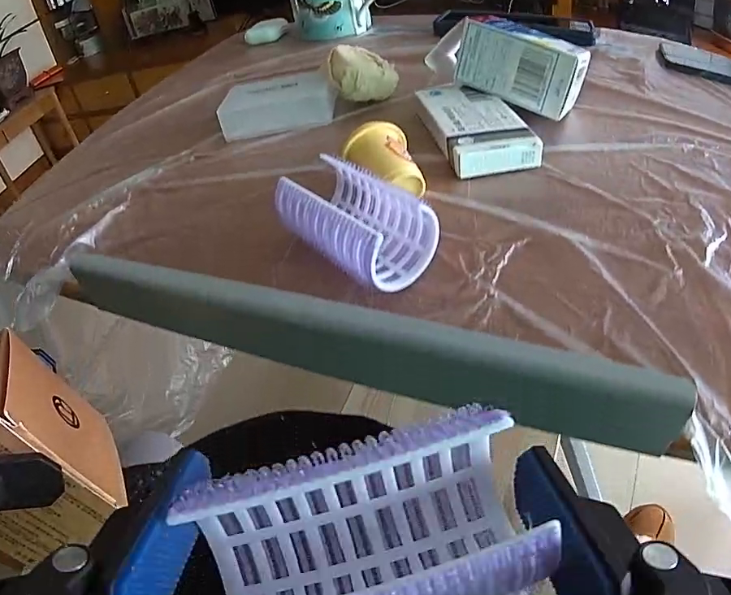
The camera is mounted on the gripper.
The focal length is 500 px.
Camera-to-point at (159, 428) range? No need to be exact.
22 inches.
Camera-to-point at (227, 16) range? No need to be exact.
65 inches.
Now find how far the point at (159, 428) is from the point at (304, 29). No need to be exact.
19 inches.
